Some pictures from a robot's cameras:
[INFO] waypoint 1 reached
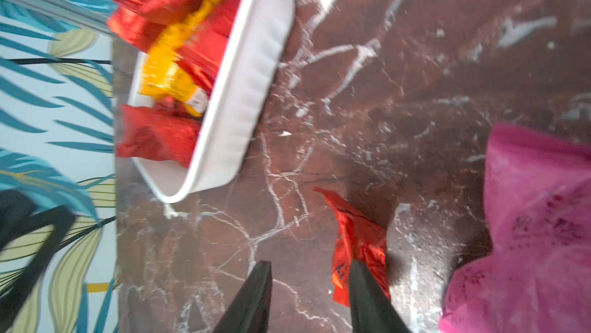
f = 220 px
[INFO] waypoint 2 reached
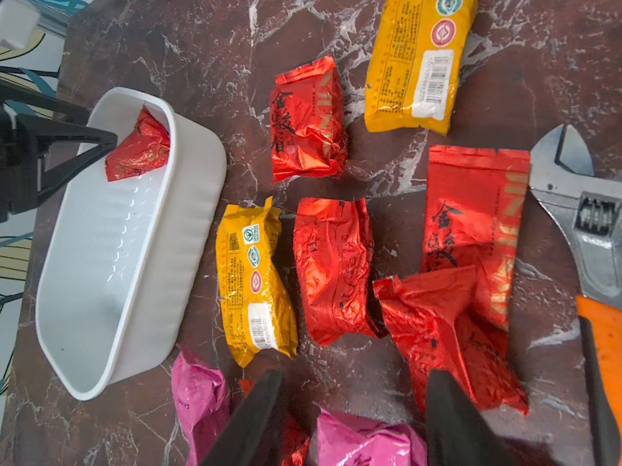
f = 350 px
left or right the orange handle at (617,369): right
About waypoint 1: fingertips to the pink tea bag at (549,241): 9.8 centimetres to the right; 1.5 centimetres up; 0.2 centimetres forward
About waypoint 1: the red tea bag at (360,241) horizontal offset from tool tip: 3.3 centimetres to the right
